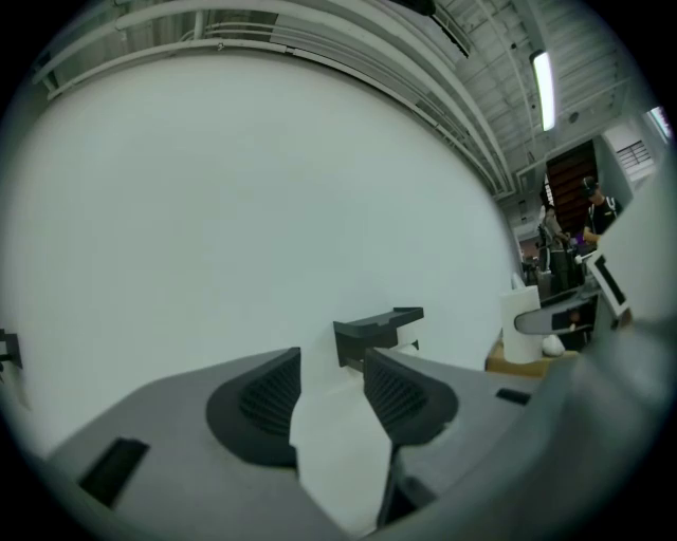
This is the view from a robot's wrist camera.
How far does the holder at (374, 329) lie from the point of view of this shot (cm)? 24.4 cm
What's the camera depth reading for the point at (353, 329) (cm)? 25.1 cm
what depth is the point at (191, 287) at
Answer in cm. 20.7 cm
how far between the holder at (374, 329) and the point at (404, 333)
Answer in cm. 20.3 cm
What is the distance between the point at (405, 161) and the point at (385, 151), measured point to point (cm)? 12.9 cm
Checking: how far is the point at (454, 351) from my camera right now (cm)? 50.1 cm
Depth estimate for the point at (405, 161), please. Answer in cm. 60.9 cm
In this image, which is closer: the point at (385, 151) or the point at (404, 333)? the point at (404, 333)
